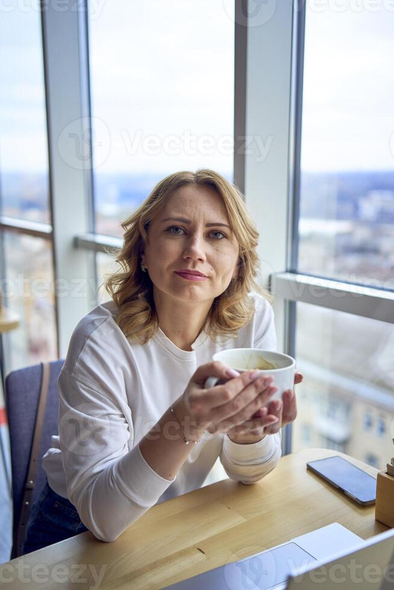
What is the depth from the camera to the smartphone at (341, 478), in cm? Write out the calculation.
Edges: (312, 461), (374, 504)
True span across the view ~ 15.7 cm
Apparent span = sqrt((374 - 312)**2 + (504 - 461)**2) = 75 px
Focal length ~ 550 px
Distance from the camera = focal length * true span / apparent span = 550 * 15.7 / 75 = 115.1 cm
